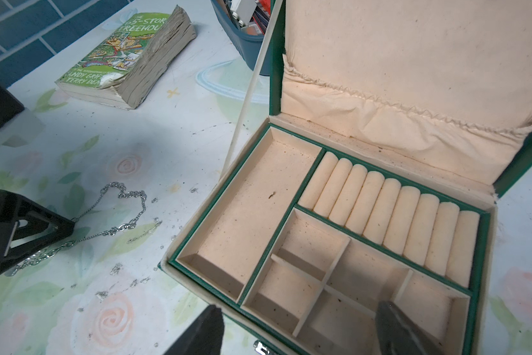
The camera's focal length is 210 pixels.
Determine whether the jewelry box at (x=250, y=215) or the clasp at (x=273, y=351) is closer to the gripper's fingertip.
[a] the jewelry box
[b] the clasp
b
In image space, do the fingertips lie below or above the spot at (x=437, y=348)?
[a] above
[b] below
a
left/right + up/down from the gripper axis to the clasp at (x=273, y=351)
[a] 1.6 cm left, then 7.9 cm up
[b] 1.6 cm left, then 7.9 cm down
b
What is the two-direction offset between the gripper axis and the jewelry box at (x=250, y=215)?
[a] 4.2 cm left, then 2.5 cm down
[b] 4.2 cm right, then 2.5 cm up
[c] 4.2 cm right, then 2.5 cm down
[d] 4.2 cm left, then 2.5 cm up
a
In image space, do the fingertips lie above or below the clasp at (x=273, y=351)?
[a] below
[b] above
b
